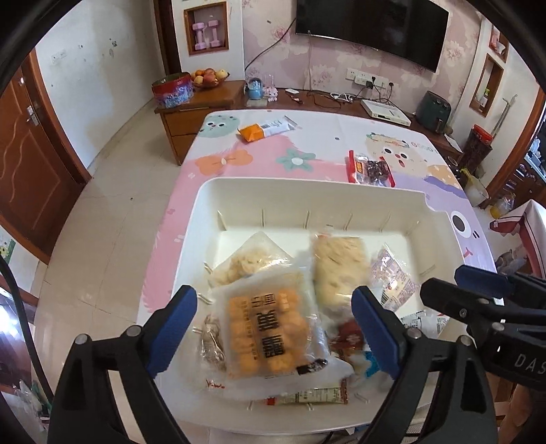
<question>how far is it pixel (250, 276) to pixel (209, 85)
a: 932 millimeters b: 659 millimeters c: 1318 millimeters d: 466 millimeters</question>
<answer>c</answer>
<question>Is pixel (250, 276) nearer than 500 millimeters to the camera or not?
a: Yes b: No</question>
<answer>a</answer>
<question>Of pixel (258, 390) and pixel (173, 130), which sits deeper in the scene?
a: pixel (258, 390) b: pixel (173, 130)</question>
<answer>b</answer>
